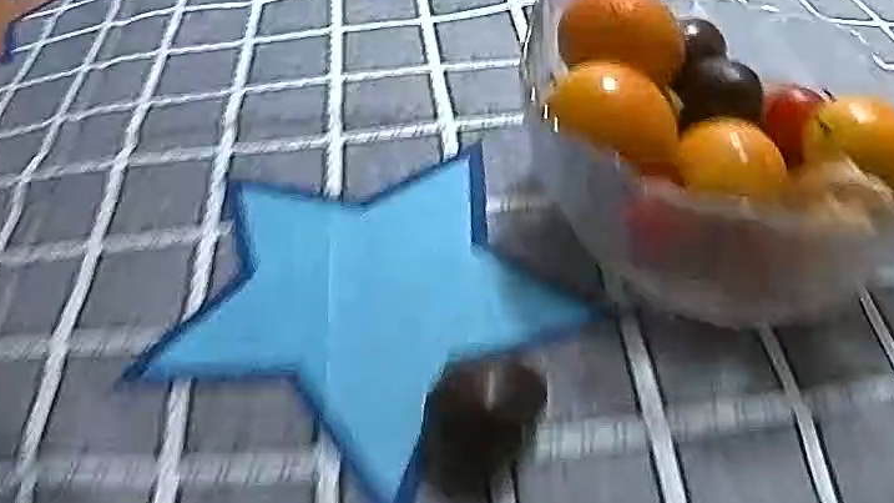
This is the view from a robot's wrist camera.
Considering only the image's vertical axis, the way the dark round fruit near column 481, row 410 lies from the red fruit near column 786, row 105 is down.
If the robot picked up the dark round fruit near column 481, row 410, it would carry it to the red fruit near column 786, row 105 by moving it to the right in the frame.
